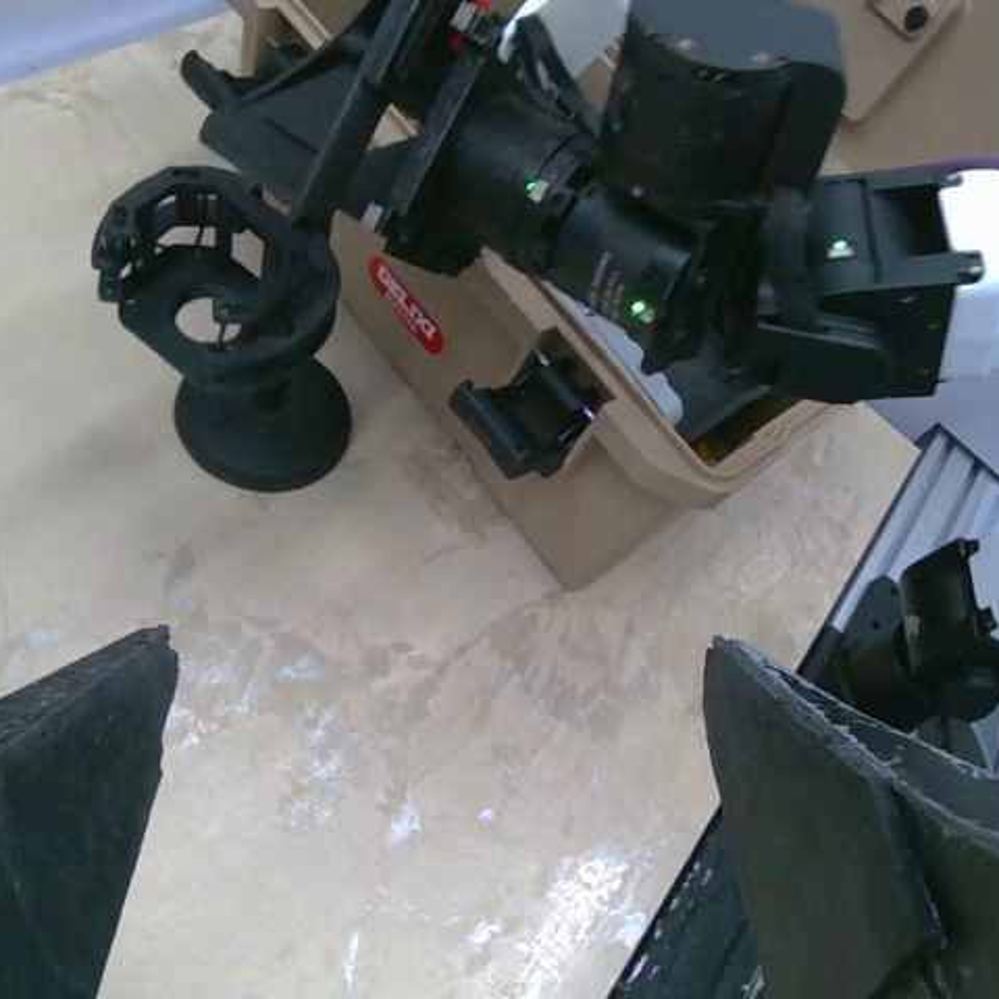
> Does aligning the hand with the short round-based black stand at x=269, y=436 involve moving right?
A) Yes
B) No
B
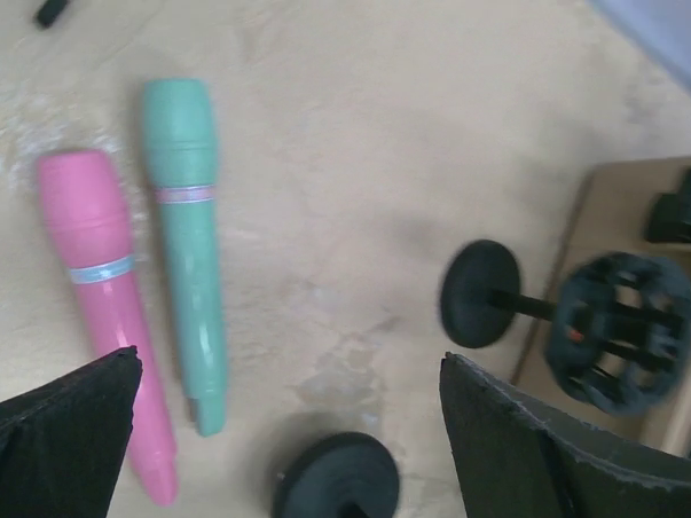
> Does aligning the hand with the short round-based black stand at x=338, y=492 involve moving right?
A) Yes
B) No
A
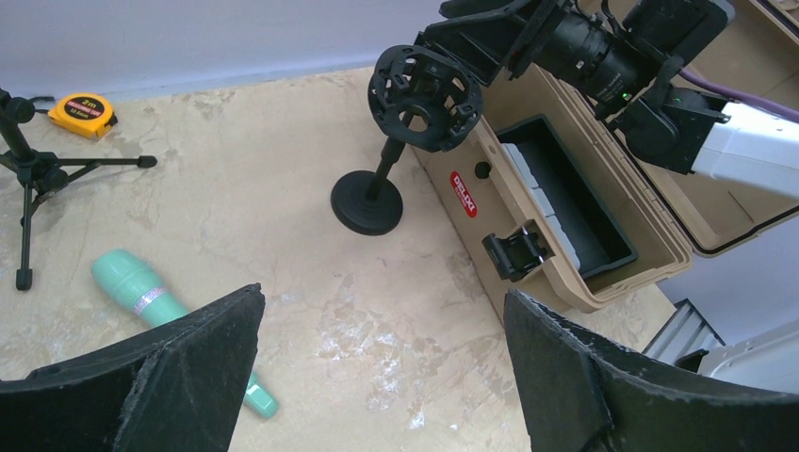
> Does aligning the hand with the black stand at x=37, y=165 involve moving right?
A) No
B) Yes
A
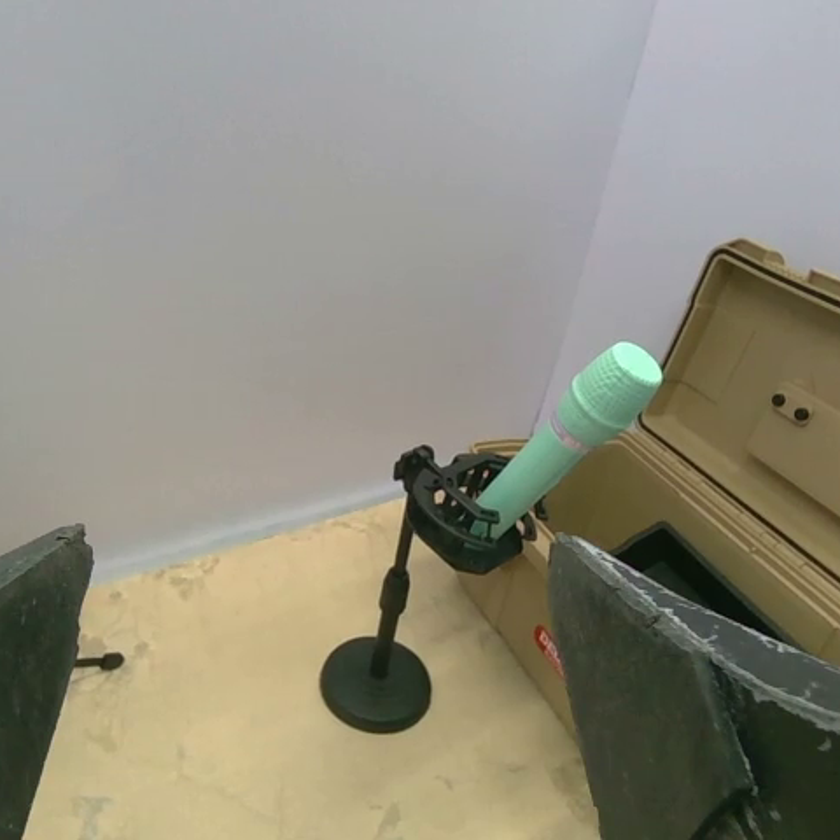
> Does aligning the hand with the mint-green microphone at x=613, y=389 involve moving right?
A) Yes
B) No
A
